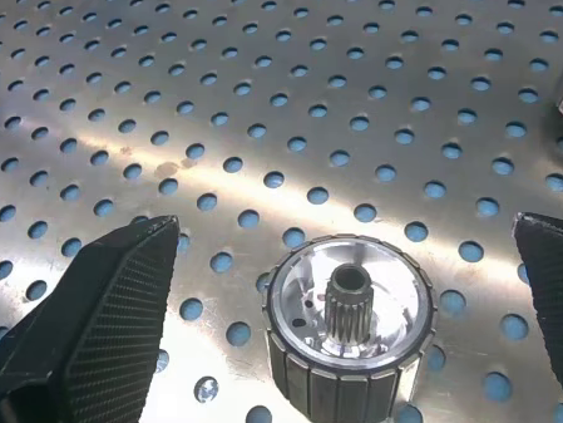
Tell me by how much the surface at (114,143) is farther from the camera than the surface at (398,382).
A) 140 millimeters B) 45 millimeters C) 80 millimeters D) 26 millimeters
C) 80 millimeters
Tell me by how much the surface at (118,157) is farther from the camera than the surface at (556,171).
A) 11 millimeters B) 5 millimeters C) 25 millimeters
C) 25 millimeters
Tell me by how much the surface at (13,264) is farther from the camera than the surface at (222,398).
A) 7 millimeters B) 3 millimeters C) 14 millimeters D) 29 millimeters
D) 29 millimeters
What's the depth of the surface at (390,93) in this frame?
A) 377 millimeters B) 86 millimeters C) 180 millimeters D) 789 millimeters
C) 180 millimeters
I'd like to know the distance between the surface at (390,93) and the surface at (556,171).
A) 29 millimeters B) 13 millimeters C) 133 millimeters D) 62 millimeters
D) 62 millimeters
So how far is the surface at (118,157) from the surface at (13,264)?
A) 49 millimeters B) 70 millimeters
A) 49 millimeters
